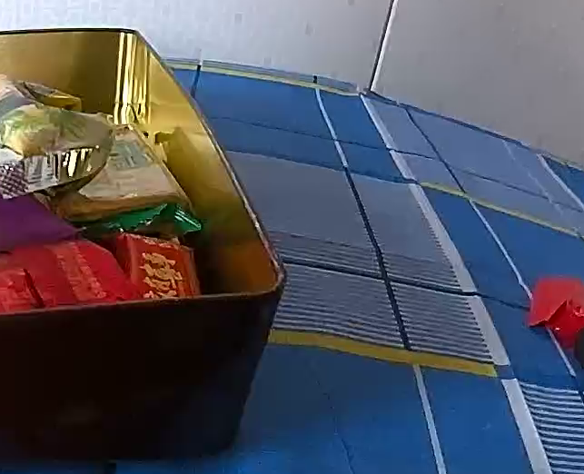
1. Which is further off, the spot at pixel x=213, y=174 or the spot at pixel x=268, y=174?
the spot at pixel x=268, y=174
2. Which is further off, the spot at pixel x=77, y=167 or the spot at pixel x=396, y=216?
the spot at pixel x=396, y=216
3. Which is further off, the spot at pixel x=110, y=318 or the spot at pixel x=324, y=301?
the spot at pixel x=324, y=301
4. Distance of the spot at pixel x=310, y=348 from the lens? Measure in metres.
0.182 metres
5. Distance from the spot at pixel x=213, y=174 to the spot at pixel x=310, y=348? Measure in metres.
0.064 metres
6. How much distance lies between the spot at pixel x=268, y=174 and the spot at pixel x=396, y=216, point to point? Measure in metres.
0.069 metres
